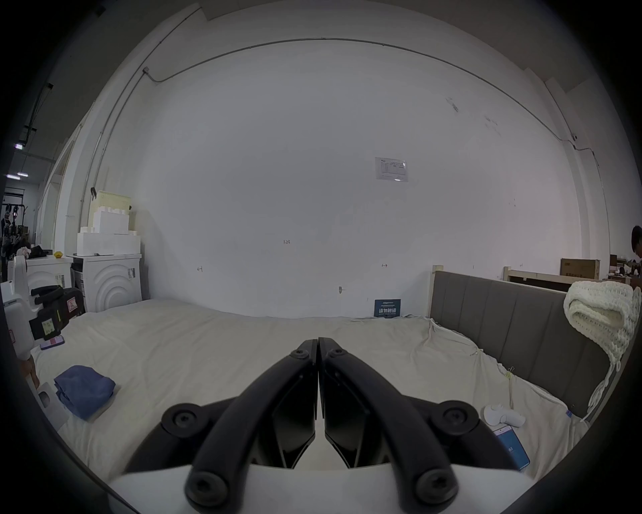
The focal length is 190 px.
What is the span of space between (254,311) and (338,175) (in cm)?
103.5

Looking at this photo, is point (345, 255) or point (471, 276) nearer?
point (471, 276)

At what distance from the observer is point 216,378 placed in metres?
0.452

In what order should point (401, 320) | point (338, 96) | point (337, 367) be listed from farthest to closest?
point (338, 96) → point (401, 320) → point (337, 367)

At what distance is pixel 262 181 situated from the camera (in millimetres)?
1154

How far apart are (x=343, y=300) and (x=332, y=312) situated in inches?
3.90

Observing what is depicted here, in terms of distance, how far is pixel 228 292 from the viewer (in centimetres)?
117.1

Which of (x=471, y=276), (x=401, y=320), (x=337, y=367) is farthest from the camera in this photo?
(x=401, y=320)

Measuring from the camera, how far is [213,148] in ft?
3.785

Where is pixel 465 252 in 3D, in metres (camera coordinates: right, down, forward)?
(1.056, -0.034, 1.135)

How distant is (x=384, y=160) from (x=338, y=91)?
713 mm

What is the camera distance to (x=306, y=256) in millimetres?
1159

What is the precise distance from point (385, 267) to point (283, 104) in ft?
4.643

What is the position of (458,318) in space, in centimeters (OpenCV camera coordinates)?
(66.1, 29.5, 73.2)

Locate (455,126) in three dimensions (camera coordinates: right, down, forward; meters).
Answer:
(1.140, -1.118, 1.095)

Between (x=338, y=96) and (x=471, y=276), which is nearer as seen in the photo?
(x=471, y=276)

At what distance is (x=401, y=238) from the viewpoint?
1.145m

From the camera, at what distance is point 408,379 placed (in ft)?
1.572

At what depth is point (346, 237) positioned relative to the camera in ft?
3.780

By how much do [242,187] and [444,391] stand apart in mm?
1458

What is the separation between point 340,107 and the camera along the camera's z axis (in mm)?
1124

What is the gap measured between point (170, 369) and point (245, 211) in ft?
3.276

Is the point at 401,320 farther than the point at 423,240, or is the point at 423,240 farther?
the point at 423,240
